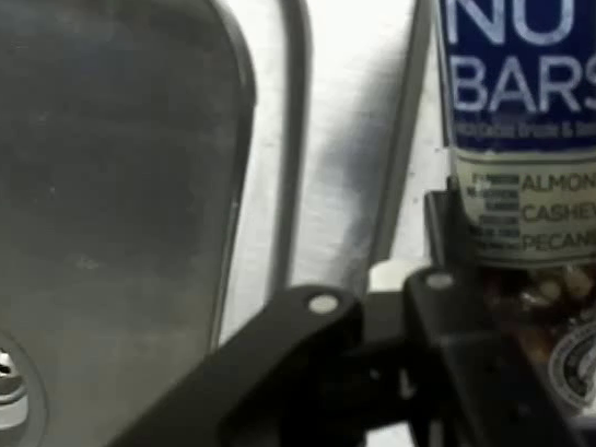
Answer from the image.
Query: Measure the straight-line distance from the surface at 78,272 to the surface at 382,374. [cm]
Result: 33.6
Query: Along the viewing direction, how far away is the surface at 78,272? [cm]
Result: 43.5
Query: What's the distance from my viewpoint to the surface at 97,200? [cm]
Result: 41.7
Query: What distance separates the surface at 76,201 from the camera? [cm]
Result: 41.9
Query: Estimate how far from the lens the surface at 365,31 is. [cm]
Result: 22.7
